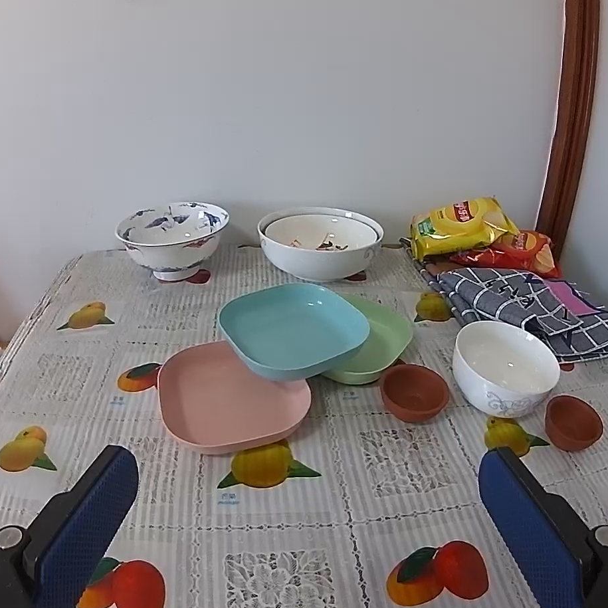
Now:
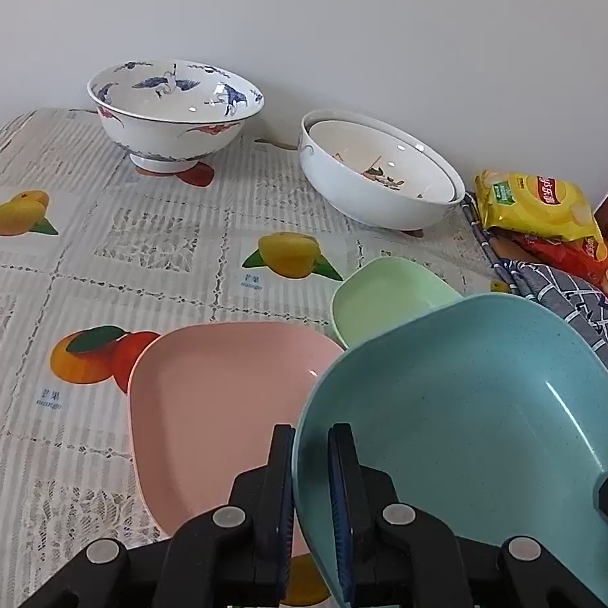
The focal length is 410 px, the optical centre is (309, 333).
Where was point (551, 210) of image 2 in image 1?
[466, 226]
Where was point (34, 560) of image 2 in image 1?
hidden
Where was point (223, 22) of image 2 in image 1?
[193, 169]
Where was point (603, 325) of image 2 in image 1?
[534, 296]
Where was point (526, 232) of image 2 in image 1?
[456, 250]
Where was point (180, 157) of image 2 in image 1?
[183, 266]
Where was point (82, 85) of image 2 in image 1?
[111, 232]
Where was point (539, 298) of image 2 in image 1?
[458, 293]
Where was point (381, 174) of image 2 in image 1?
[331, 245]
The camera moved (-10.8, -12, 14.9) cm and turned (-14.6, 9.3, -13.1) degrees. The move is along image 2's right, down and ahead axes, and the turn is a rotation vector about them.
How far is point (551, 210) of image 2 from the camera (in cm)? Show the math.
Match in image 1: (466, 226)
Lens distortion: too large to triangulate
Estimated depth ≈ 46.0 cm
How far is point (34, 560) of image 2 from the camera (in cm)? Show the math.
Match in image 1: hidden, so can't triangulate
Estimated depth ≈ 15.0 cm
